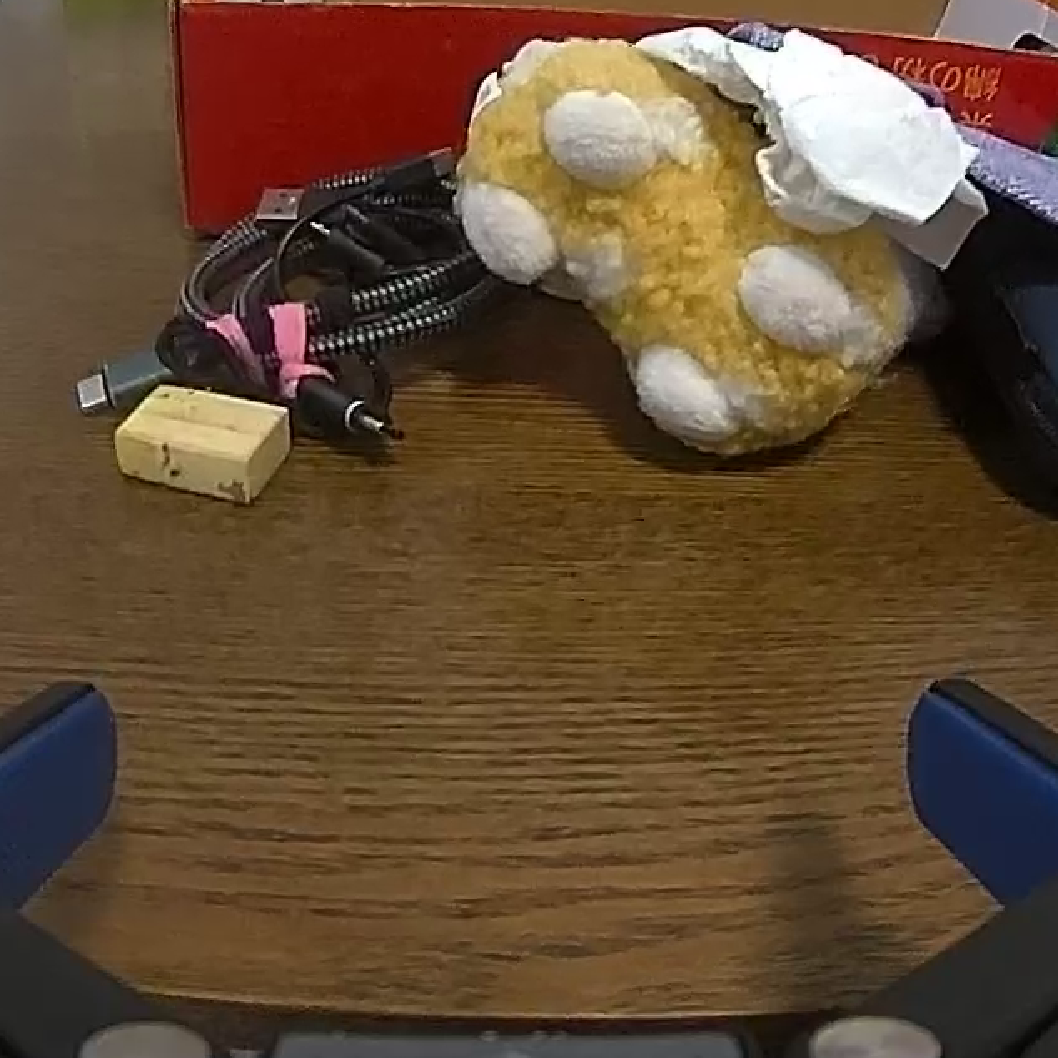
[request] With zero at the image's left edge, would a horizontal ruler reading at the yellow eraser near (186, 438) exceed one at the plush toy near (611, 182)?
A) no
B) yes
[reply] A) no
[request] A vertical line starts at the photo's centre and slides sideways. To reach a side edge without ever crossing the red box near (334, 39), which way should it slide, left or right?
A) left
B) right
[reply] B) right
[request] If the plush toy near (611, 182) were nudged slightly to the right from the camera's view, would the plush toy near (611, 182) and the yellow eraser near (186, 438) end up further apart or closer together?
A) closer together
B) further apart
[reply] B) further apart
